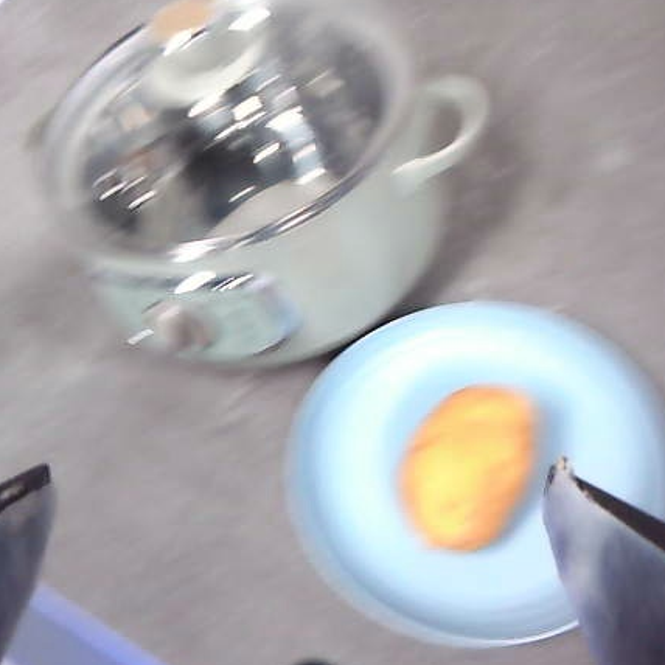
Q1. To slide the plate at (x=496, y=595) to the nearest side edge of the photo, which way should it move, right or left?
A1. right

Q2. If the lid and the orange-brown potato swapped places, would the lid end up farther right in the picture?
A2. yes

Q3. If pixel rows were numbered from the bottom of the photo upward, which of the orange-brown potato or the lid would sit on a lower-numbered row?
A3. the orange-brown potato

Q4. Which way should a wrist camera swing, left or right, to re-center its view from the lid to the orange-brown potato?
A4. right

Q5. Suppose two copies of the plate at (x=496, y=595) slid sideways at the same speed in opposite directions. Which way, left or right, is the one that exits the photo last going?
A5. left

